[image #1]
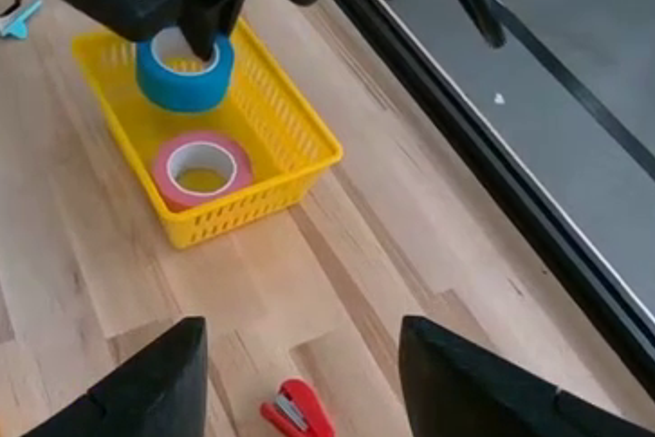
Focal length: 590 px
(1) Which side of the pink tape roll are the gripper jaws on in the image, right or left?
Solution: Right
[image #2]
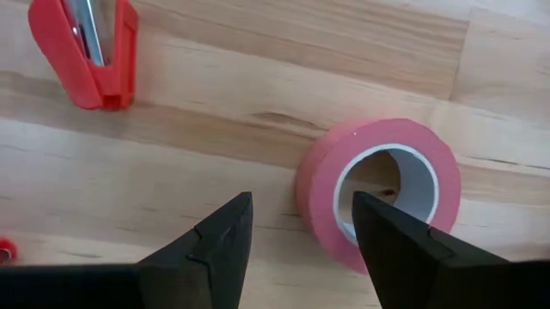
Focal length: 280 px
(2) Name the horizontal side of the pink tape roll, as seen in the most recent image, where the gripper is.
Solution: Left
